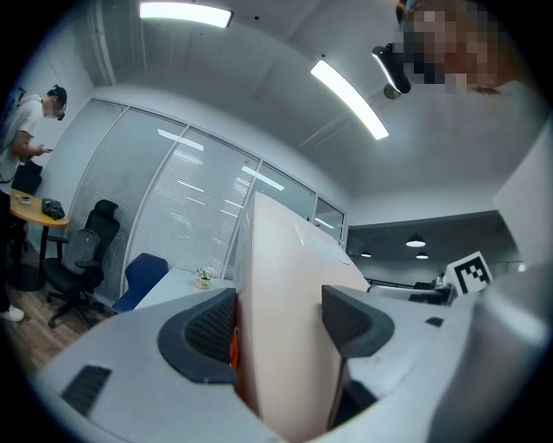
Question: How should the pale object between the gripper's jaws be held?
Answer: Grip it firmly enough that it doesn't slip, but without crushing it.

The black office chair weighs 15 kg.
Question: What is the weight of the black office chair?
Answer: 15 kg

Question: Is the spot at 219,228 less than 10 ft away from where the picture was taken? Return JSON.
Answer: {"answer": true}

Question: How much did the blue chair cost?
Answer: Can't tell from the photo.

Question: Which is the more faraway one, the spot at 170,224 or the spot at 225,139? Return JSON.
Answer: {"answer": "spot at 225,139"}

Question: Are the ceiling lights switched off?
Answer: No, they're on.

